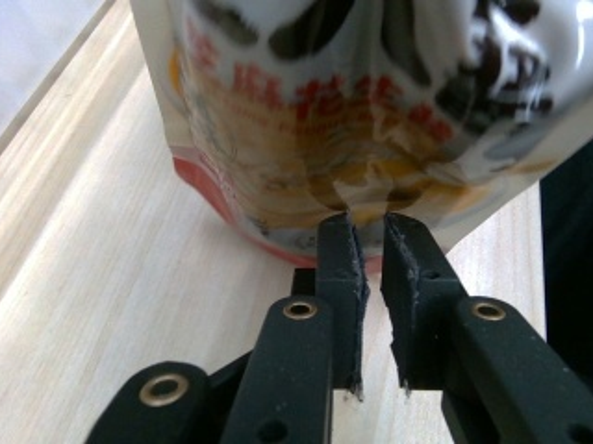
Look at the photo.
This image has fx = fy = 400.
Between point [69, 213] and point [86, 411], the one closer to the camera is point [86, 411].
Between point [464, 295] and point [30, 74], the one closer to the camera is point [464, 295].
Between point [0, 308] and point [225, 385], the one closer to the camera is point [225, 385].
